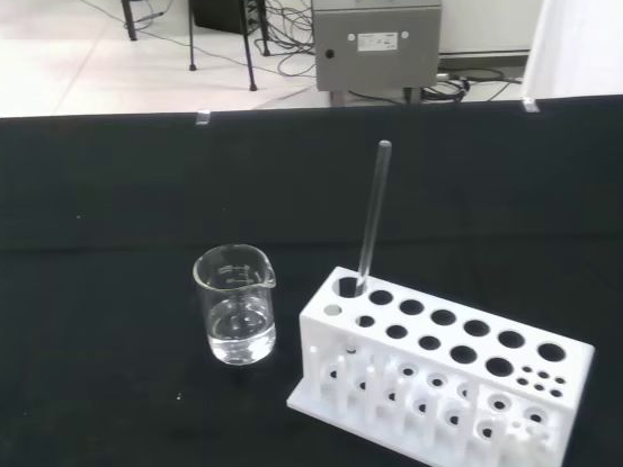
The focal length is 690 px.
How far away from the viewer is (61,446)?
1.952ft

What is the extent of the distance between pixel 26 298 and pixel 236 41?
8.562ft

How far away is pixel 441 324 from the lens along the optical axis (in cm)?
60.2

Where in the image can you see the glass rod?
(371, 219)

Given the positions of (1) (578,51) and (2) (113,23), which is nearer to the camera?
(1) (578,51)

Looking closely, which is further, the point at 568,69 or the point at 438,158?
the point at 568,69

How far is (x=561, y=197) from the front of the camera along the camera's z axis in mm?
858

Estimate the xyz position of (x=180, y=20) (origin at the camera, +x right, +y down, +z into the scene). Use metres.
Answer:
(-0.633, -1.037, 3.395)

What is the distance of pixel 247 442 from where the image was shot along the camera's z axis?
588 mm

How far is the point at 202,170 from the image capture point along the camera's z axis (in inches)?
37.12

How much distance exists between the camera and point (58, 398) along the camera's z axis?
636 mm

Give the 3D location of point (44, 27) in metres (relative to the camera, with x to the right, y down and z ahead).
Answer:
(-1.279, -0.992, 3.384)

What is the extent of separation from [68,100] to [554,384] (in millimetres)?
2594

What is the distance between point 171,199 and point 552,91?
2.988ft

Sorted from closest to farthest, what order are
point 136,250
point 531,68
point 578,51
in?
1. point 136,250
2. point 578,51
3. point 531,68

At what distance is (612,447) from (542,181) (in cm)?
40.6

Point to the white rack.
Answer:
(443,389)

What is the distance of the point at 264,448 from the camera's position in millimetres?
582

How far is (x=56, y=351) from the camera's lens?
684mm
